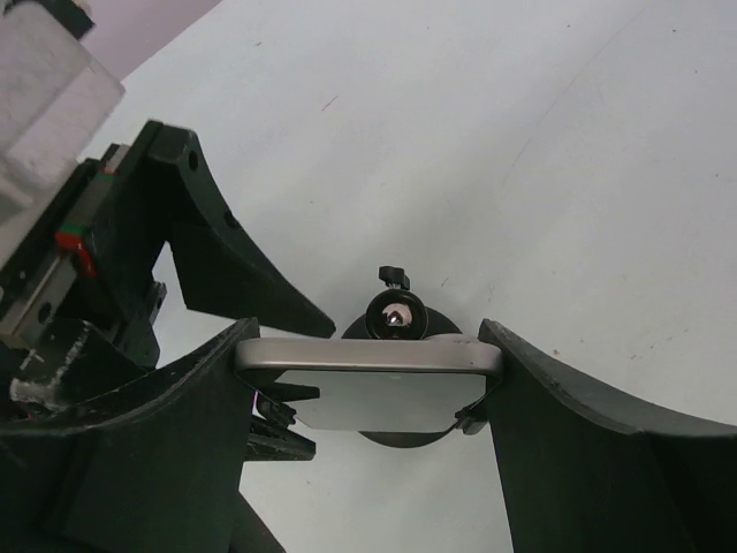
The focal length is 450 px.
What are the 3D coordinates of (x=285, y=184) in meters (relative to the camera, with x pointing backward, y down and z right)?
(-0.454, -0.095, -0.089)

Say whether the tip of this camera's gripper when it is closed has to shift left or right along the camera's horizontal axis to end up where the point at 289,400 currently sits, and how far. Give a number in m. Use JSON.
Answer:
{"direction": "left", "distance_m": 0.025}

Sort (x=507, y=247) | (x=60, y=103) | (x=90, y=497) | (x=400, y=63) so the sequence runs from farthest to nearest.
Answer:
(x=400, y=63) > (x=507, y=247) > (x=60, y=103) > (x=90, y=497)

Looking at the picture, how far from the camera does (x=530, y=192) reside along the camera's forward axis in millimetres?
408

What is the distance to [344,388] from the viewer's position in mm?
124

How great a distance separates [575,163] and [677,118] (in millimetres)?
105

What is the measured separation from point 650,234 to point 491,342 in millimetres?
319

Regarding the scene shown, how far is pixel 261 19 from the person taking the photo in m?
0.553

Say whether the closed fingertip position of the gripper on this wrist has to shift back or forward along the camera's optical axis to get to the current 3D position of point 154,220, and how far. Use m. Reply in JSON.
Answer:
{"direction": "forward", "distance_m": 0.031}

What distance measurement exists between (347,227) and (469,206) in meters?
0.114

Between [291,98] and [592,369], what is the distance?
0.403 meters

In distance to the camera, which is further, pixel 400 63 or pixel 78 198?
pixel 400 63

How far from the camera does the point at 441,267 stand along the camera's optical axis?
0.394 metres

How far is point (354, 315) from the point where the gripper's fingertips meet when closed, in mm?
242

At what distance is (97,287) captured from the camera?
0.154 m

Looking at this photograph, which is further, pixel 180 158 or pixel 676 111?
pixel 676 111

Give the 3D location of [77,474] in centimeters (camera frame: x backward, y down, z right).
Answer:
(-5.7, 2.5, -3.8)

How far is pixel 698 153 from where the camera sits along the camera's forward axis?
0.396m

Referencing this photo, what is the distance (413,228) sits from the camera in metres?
0.413

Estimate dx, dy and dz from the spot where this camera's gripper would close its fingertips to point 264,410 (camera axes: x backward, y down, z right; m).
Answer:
(-0.001, 0.027, -0.036)

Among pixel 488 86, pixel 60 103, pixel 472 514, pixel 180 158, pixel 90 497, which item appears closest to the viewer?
pixel 90 497

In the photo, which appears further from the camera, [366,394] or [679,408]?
[679,408]

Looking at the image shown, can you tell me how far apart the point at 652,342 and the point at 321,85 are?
1.338ft

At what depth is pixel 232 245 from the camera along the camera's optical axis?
192 millimetres

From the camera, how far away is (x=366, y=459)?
345mm

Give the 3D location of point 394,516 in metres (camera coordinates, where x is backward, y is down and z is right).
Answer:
(-0.327, 0.173, 0.015)

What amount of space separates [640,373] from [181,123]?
1.702ft
